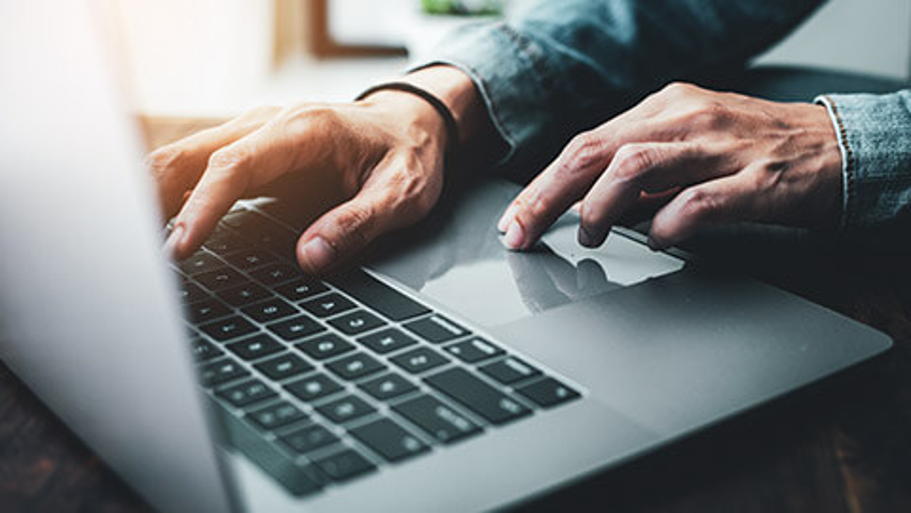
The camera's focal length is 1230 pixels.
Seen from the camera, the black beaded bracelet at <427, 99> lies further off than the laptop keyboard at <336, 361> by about 29.9 centimeters.
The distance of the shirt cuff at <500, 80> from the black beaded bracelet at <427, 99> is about 7.4 centimeters.
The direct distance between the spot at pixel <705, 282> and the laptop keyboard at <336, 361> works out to 19.4 centimeters.
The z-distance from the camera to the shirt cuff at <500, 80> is 85.0 centimeters.
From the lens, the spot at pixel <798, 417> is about 50.2 centimeters away.
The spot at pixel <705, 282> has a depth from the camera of 59.0 centimeters.
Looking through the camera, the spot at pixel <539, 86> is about 87.2 centimeters away.
